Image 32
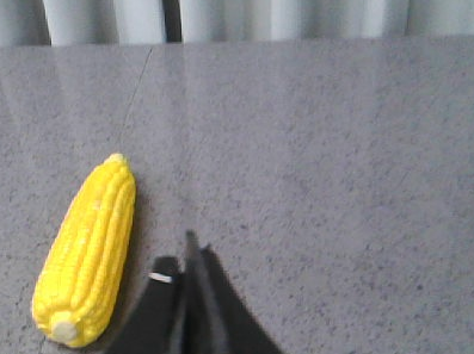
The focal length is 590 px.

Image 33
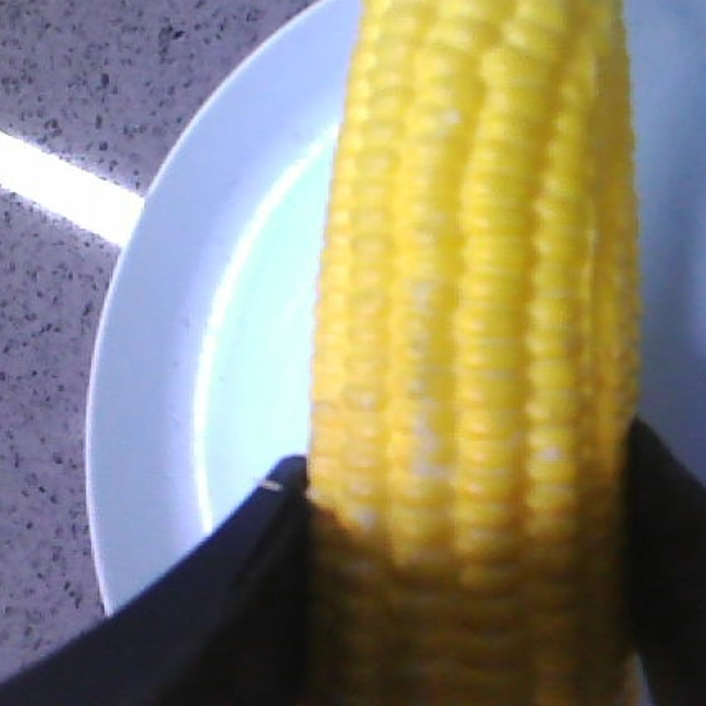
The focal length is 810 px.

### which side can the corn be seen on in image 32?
left

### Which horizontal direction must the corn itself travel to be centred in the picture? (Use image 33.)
left

